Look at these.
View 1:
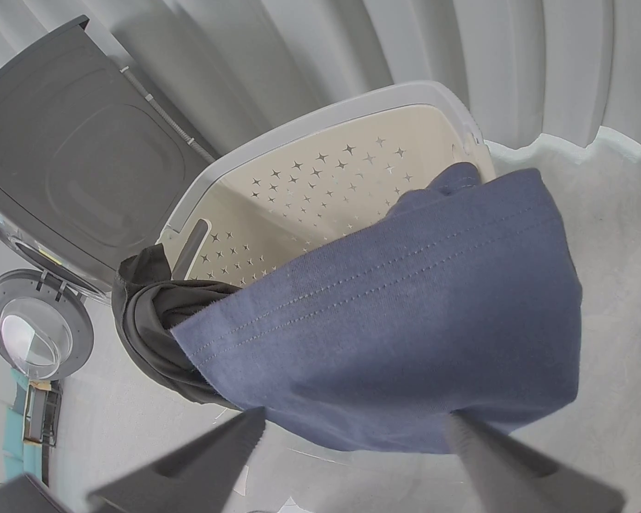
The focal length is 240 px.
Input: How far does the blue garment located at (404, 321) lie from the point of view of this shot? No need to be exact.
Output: 7 cm
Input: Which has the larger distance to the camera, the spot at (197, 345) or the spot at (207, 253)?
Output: the spot at (207, 253)
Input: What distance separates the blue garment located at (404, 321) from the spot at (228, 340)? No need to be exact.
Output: 7 cm
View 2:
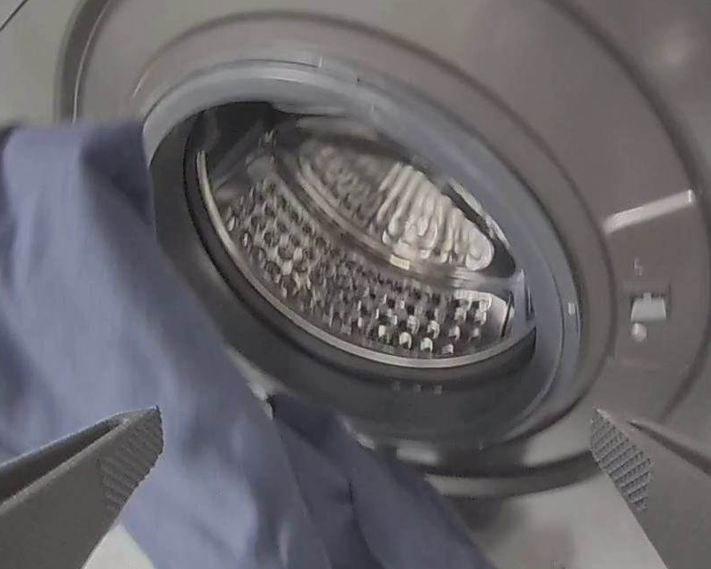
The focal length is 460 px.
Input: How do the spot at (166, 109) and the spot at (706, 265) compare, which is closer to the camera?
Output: the spot at (706, 265)
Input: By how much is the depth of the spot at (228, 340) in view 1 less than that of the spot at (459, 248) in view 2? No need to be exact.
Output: 48 cm
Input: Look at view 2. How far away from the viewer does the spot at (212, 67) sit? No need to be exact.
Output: 21 cm
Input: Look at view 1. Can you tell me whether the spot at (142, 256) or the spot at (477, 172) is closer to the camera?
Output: the spot at (477, 172)
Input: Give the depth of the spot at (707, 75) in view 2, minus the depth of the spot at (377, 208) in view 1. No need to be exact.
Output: -25 cm
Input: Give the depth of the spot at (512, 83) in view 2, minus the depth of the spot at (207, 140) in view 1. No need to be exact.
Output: -49 cm
